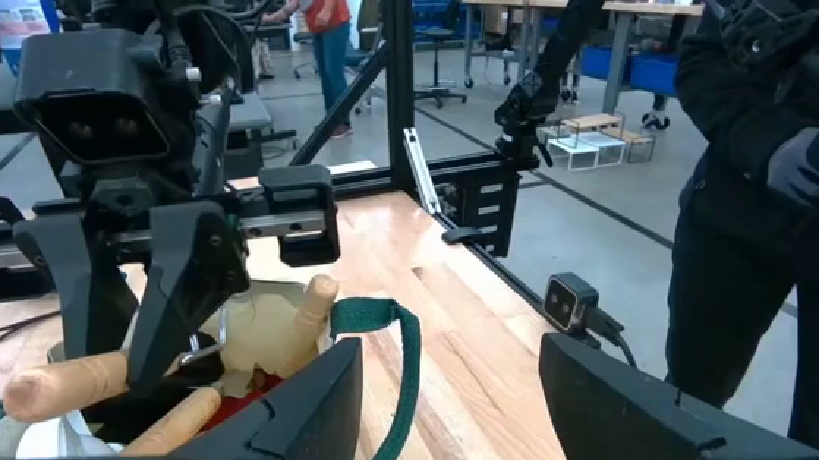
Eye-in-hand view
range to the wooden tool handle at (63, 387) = 14.2 cm
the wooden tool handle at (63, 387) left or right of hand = Left
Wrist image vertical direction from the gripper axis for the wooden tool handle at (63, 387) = Down
